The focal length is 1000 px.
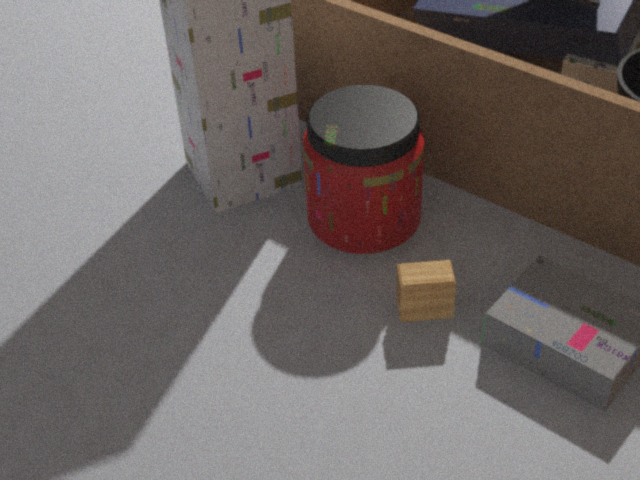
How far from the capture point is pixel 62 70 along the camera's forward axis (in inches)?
34.91

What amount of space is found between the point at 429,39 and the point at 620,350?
245mm

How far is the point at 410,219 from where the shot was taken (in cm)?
69.0

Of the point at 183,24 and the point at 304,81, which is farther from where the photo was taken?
the point at 304,81

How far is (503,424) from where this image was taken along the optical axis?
0.591 metres

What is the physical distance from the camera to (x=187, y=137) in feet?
2.449

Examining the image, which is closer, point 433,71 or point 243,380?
point 243,380

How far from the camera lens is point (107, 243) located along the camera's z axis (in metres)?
0.719

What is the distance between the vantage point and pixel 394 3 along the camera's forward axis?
911 millimetres

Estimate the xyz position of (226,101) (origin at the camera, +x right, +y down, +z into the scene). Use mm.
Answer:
(-64, -94, 678)

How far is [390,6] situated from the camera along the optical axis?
90.7cm

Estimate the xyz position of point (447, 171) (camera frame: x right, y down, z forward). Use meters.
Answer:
(0.095, -0.051, 0.746)

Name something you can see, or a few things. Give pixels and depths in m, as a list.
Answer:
- block [425, 291]: 0.633 m

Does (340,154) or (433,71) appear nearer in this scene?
(340,154)

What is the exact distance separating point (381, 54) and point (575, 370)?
0.884ft

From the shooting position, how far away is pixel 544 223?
71.4 cm

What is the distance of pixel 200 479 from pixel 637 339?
0.889 feet

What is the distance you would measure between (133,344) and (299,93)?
0.262 metres
